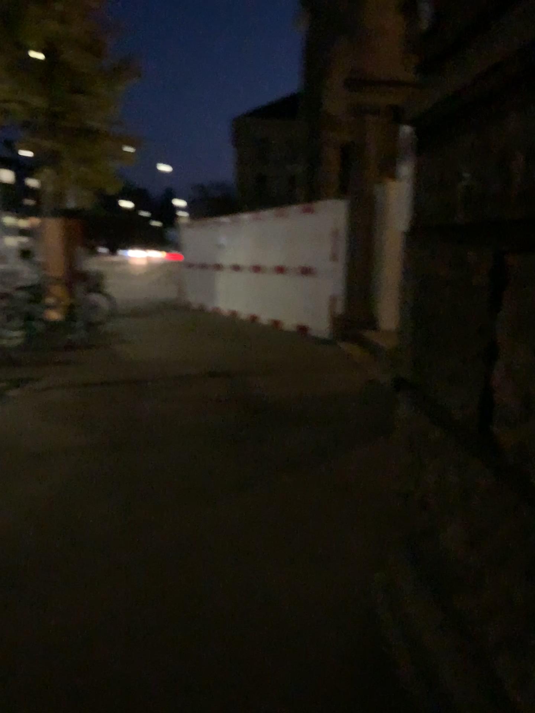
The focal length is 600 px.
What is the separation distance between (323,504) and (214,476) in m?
0.75

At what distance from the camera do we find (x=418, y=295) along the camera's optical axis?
194 cm

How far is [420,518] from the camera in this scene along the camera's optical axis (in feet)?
6.38

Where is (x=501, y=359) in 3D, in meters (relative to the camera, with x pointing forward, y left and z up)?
(1.36, -0.53, -0.02)

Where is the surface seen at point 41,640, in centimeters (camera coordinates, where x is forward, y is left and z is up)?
(214, 80, -104)

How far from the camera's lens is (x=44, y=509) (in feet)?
10.6

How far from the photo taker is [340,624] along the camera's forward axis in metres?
2.21

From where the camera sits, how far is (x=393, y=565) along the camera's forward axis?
226cm

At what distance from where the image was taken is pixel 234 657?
6.69ft

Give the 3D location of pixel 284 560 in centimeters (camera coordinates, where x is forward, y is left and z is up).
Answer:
(268, -8, -94)

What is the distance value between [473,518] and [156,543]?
1.77 m

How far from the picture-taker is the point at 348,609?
2.30m

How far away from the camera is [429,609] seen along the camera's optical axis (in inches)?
71.9

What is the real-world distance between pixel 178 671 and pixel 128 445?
2422 mm

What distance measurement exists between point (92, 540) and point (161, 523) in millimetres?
348

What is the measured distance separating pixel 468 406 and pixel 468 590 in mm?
465

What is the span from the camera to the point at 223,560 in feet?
8.79
